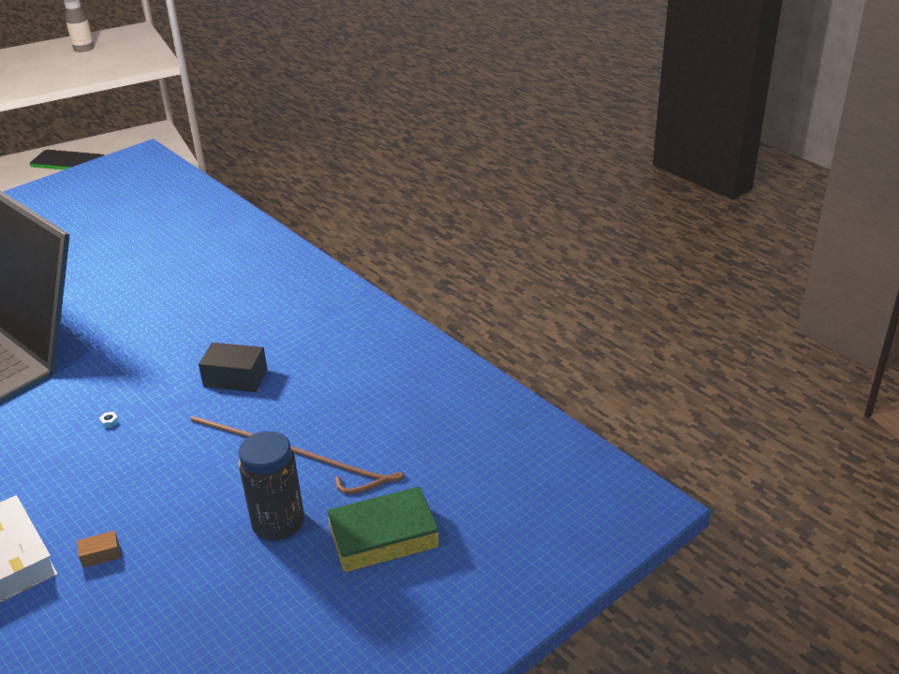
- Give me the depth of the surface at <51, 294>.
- 4.6 feet
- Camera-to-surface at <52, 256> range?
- 4.6 feet
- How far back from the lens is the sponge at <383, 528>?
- 3.8 feet
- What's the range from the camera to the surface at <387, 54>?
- 13.0 feet
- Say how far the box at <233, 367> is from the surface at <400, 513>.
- 1.1 feet
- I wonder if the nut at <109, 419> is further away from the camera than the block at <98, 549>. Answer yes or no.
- yes
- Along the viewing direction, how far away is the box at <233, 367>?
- 4.6 feet
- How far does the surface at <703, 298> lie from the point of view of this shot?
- 8.7 feet
